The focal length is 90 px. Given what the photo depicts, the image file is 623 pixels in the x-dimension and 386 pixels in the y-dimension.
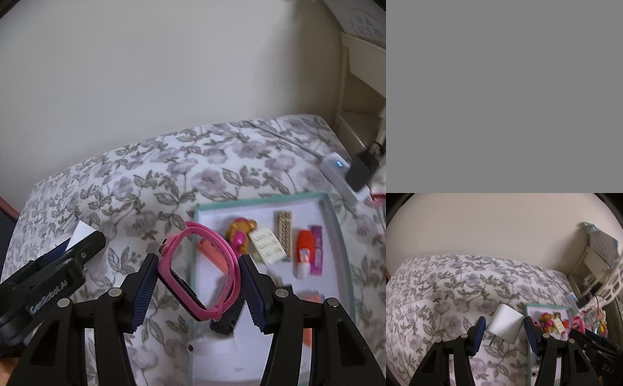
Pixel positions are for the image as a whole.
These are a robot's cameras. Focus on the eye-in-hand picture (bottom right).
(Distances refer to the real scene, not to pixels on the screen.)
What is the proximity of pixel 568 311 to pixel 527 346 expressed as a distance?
25.2 cm

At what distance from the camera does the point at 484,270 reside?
0.373 m

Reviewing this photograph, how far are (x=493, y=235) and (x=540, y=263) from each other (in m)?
0.319

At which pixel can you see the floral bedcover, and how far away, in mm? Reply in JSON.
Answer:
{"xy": [445, 289], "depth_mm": 289}

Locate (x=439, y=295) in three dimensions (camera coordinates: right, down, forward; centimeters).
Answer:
(-23.4, 0.2, 27.1)

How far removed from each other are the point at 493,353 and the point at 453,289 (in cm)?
24.9

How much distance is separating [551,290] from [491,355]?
0.370 metres

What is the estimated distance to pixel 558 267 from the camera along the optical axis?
0.518 meters

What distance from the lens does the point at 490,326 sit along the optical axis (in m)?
0.102

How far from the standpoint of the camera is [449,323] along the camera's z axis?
22.8cm

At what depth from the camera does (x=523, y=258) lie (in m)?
0.481

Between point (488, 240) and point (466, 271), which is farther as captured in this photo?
point (488, 240)

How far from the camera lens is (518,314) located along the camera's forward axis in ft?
0.382

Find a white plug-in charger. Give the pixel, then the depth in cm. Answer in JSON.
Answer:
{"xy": [506, 326], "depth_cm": 10.6}

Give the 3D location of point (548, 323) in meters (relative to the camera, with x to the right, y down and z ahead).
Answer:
(0.129, 0.083, 0.233)

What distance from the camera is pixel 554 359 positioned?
46 millimetres

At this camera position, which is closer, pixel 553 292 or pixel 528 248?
pixel 553 292

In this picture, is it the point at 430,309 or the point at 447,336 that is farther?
the point at 430,309

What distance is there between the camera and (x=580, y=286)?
0.602 metres
